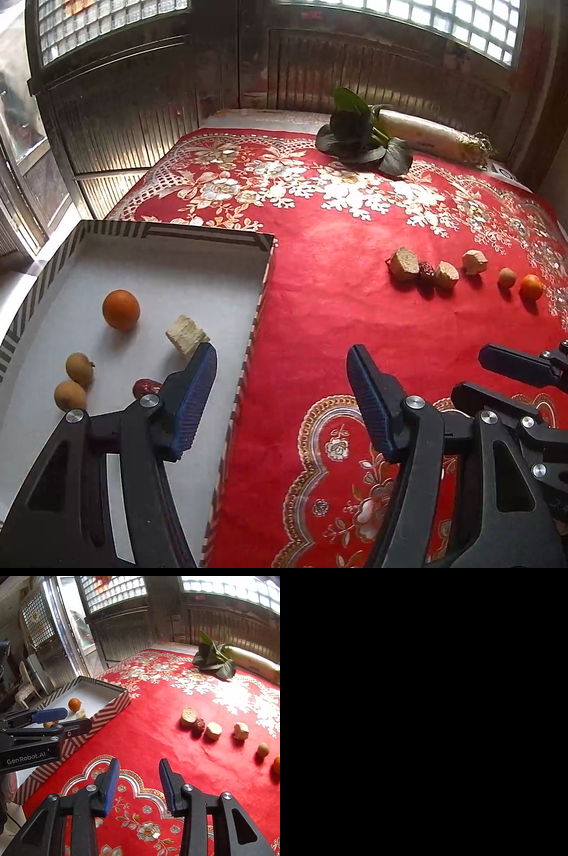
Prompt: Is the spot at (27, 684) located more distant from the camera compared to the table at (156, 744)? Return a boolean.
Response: True

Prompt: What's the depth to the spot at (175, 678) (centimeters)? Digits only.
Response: 33.6

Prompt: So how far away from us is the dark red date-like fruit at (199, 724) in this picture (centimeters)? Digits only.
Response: 19.9

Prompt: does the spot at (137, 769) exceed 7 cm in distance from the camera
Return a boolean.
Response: True

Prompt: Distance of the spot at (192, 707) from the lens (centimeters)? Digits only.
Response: 25.0

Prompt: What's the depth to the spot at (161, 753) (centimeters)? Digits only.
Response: 19.2

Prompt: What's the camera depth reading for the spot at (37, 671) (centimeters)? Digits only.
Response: 195.5

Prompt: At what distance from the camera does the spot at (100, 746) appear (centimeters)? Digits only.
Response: 22.0

